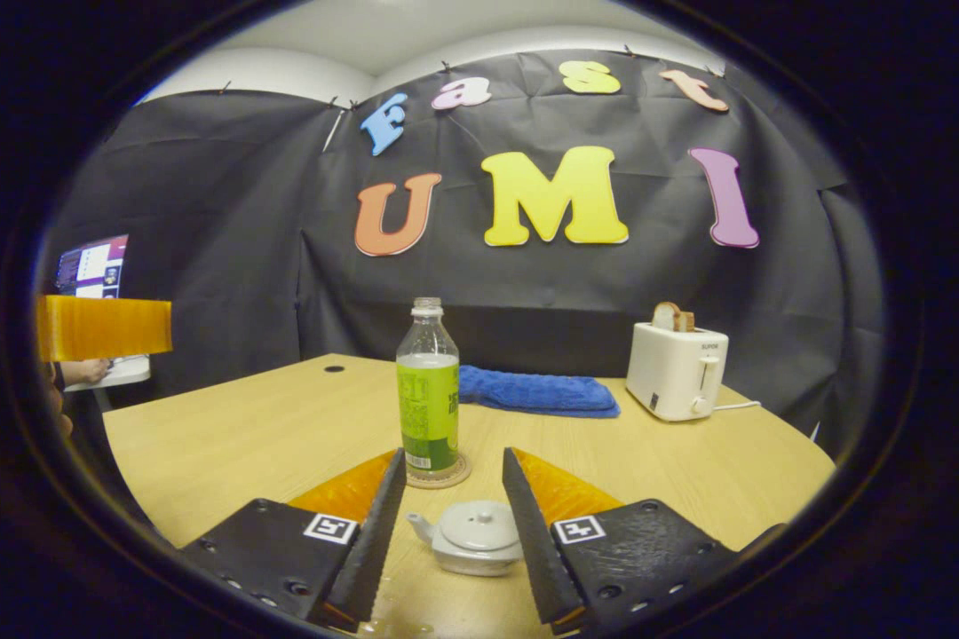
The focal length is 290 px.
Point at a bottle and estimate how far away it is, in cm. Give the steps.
Position in the image: (425, 351)
Opposite edges: (398, 386), (457, 386)
Size in the image = 457 - 398 = 59 px
Actual size ≈ 5.7 cm
Distance = focal length * actual size / size in the image = 290 * 5.7 / 59 = 28.0 cm
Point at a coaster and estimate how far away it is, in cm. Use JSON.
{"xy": [438, 480], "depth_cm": 27.1}
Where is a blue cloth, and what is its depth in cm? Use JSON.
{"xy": [512, 391], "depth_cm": 53.2}
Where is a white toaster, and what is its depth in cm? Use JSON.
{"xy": [674, 375], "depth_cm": 35.0}
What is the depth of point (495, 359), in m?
0.712
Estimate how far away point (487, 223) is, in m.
0.697
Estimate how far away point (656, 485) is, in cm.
21.3
